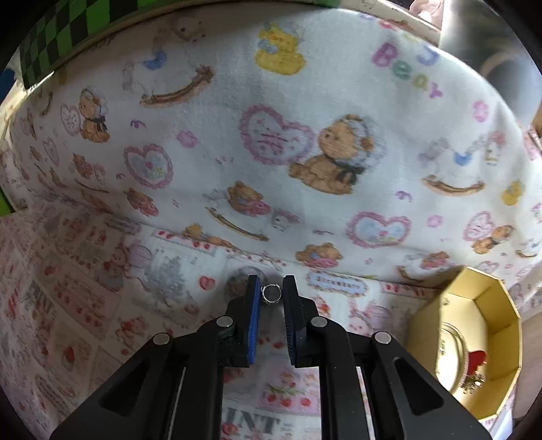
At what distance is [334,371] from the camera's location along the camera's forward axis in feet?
0.171

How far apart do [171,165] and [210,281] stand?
2.95 inches

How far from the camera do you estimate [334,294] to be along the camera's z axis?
129 millimetres

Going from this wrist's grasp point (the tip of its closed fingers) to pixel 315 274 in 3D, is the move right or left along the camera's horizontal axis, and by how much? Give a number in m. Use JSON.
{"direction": "right", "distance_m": 0.029}

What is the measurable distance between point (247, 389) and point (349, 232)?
0.344ft

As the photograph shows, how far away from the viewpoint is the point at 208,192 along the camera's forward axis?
0.108 metres

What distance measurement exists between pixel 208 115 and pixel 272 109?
0.086 feet

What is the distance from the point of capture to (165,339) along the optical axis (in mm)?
65

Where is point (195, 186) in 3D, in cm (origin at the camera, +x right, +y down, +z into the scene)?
(-4.1, -2.2, 10.6)

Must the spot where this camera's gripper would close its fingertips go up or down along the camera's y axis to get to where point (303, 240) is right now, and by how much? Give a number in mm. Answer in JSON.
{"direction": "up", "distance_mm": 29}

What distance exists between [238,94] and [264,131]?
18 mm

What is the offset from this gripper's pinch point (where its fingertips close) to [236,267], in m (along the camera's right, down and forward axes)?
(-0.024, -0.010, 0.006)

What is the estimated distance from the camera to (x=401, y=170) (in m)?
0.073

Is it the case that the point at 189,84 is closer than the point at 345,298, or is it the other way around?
the point at 189,84

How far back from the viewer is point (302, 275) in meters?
0.135

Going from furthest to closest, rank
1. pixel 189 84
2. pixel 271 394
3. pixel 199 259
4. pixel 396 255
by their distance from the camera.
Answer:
pixel 199 259
pixel 396 255
pixel 271 394
pixel 189 84

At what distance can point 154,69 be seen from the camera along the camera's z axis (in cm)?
5.5

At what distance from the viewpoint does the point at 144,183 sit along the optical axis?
111 mm

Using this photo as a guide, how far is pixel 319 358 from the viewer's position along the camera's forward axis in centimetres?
6.7

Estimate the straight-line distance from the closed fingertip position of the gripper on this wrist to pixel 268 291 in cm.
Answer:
0.6

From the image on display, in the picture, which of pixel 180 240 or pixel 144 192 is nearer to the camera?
pixel 144 192

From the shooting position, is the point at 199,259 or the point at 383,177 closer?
the point at 383,177

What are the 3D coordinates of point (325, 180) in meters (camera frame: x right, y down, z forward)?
(0.023, -0.021, 0.086)

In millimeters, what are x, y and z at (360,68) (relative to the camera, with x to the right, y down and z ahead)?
(28, -51, 47)

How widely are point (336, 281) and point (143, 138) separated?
14.6cm

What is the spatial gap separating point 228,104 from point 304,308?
0.093 meters

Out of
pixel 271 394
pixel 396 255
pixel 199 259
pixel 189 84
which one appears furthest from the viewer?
pixel 199 259
